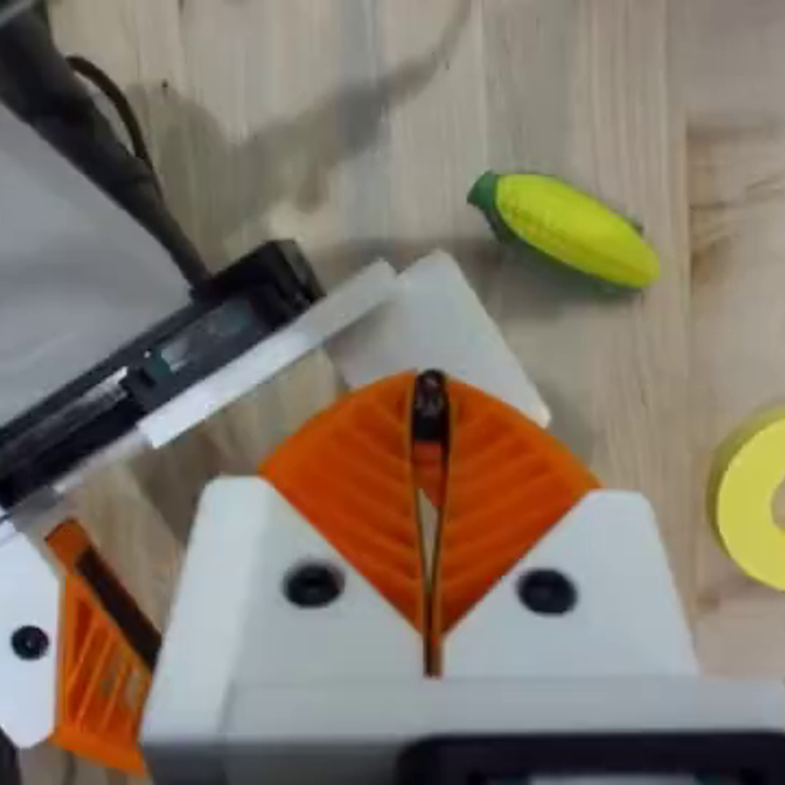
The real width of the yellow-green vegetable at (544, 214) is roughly 1.2 inches.
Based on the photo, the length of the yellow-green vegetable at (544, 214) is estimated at 3.5 inches.
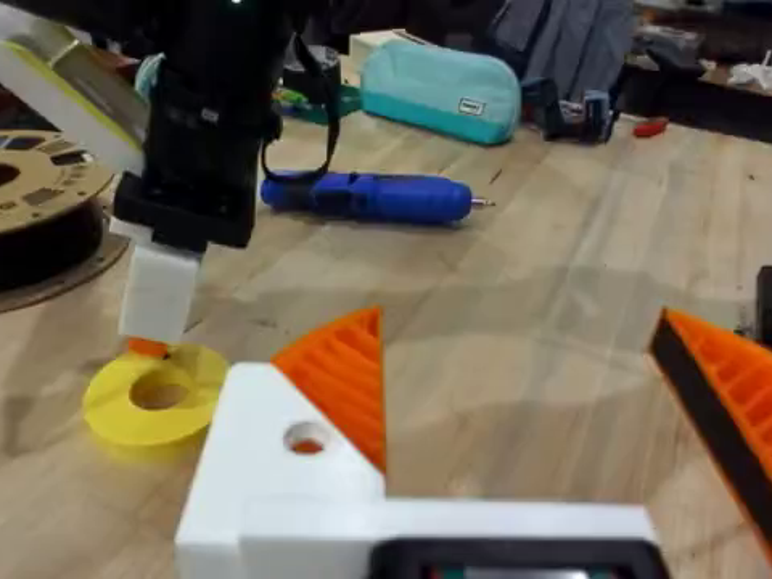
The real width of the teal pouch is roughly 4.0 inches.
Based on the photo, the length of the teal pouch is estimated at 8.8 inches.
